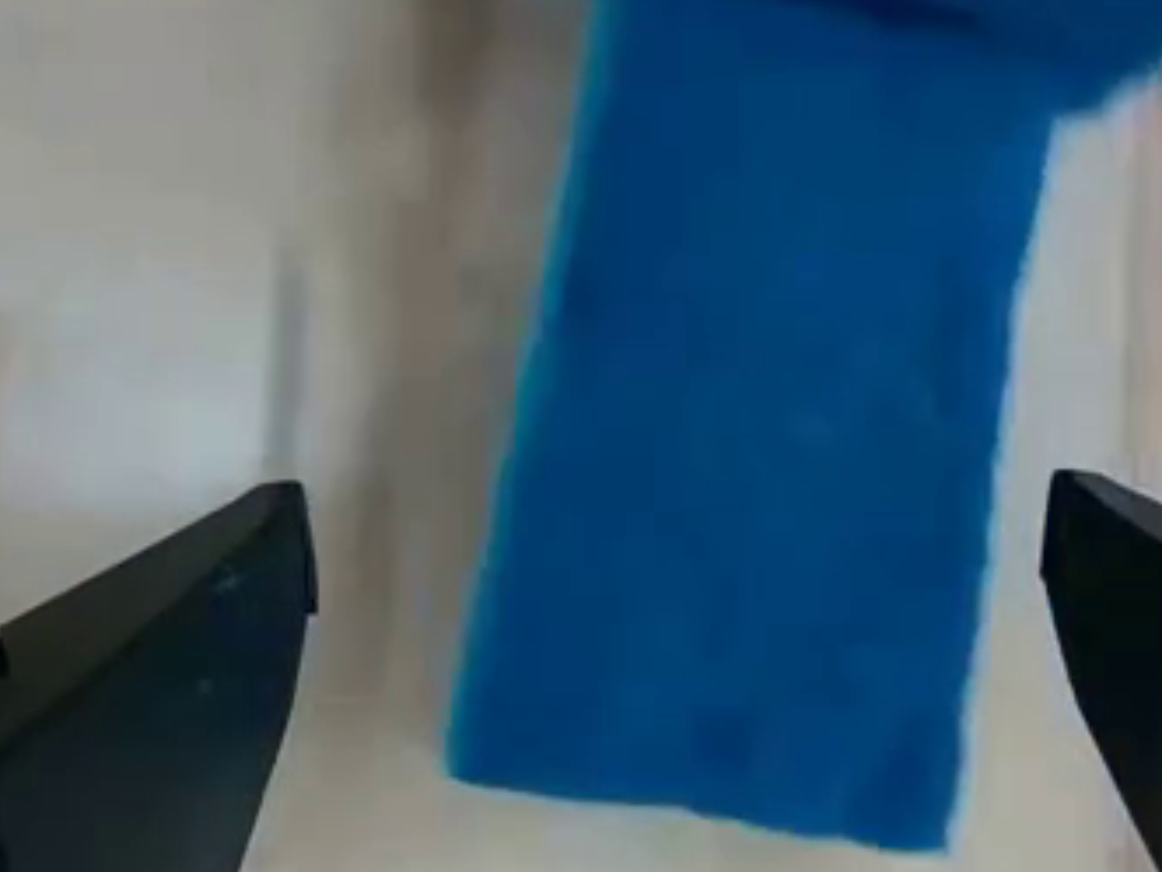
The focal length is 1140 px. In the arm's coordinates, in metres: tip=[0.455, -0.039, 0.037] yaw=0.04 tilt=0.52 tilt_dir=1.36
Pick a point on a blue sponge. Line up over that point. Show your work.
Blue sponge: pixel (726, 607)
Spot straight below the gripper: (642, 538)
Gap right in the image: about 0.011 m
Gap up in the image: about -0.008 m
Image right, in the arm's axes = (cos(yaw), sin(yaw)) = (cos(0.04), sin(0.04)) = (0.999, 0.040)
Image up, in the arm's axes = (-sin(yaw), cos(yaw)) = (-0.040, 0.999)
Move = gap right * image right + gap up * image up = 0.011 * (0.999, 0.040) + (-0.008) * (-0.040, 0.999) = (0.011, -0.008) m
New position = tip + move = (0.455, -0.039) + (0.011, -0.008) = (0.466, -0.047) m
Length of the move = sqrt(0.011^2 + (-0.008)^2) = 0.014 m
Lined up already (within 0.02 m)? 0.014 < 0.02, so yes
